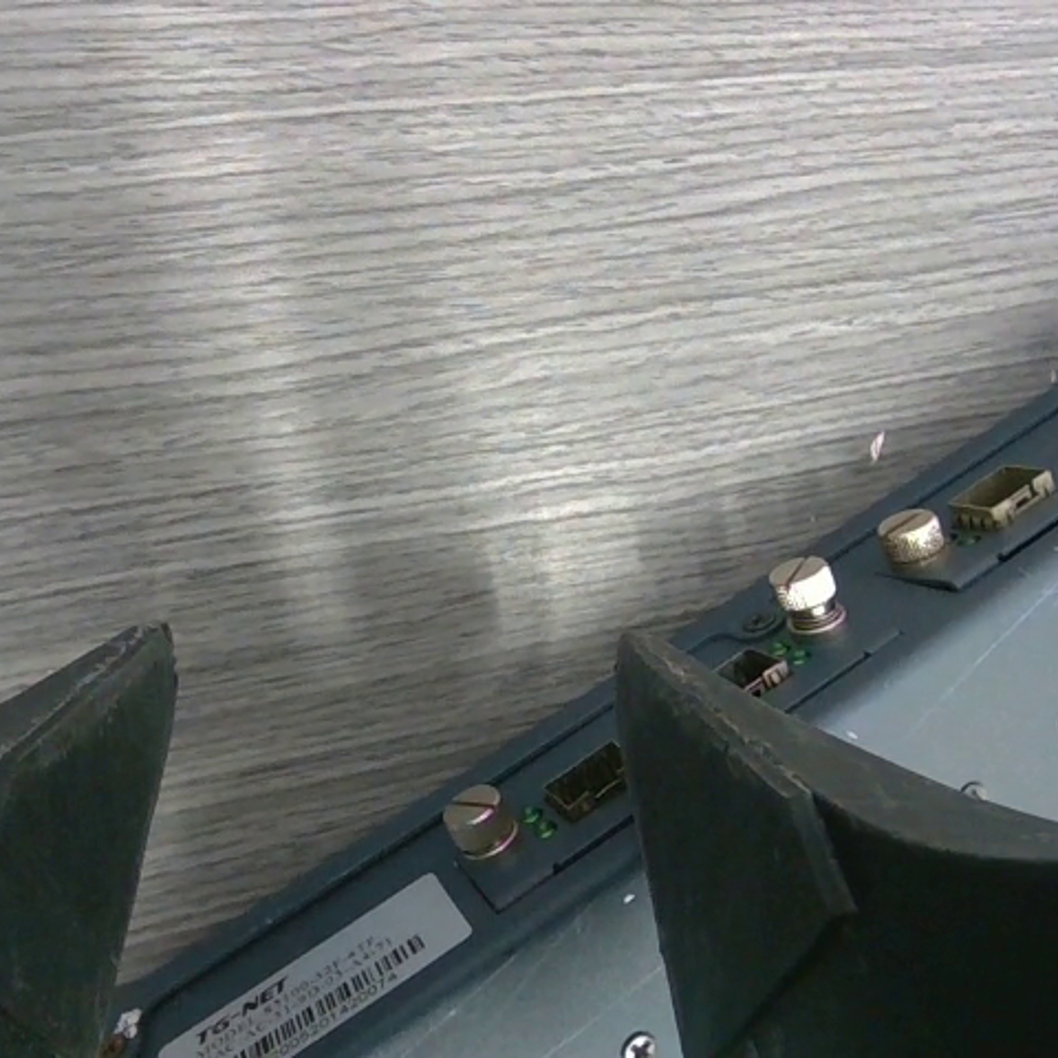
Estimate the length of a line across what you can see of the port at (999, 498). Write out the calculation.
Actual size ≈ 1.8 cm
Endpoints: (958, 526), (1042, 470)
Apparent size = √((1042 - 958)² + (526 - 470)²) = 101 px
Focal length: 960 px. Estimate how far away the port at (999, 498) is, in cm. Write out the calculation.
Depth = focal length × actual size / apparent size = 960 × 1.8 / 101 = 17.1 cm
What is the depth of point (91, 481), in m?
0.149
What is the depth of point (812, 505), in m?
0.190
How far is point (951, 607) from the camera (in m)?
0.154
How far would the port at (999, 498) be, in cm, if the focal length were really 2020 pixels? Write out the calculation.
Depth = focal length × actual size / apparent size = 2020 × 1.8 / 101 = 36.0 cm
